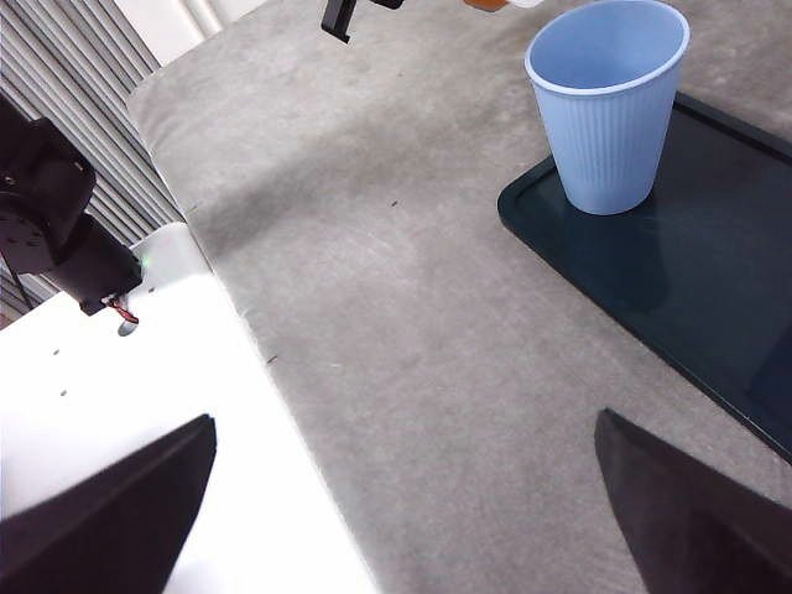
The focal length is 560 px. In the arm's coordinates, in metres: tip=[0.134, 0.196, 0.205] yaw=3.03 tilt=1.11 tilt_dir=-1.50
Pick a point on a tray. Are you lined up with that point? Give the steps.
Tray: pixel (688, 269)
Going straight down, the gripper lands: below the image
Gap right in the image ≈ 0.113 m
Gap up in the image ≈ 0.170 m
Image right, in the arm's axes = (cos(yaw), sin(yaw)) = (cos(3.03), sin(3.03)) = (-0.994, 0.111)
Image up, in the arm's axes = (-sin(yaw), cos(yaw)) = (-0.111, -0.994)
Move = gap right × image right + gap up × image up = 0.113 × (-0.994, 0.111) + 0.170 × (-0.111, -0.994) = (-0.131, -0.156) m
New position = tip + move = (0.134, 0.196) + (-0.131, -0.156) = (0.003, 0.040) m
Length of the move = √((-0.131)² + (-0.156)²) = 0.204 m
Lined up (within 0.02 m)? 0.204 ≥ 0.02, so no
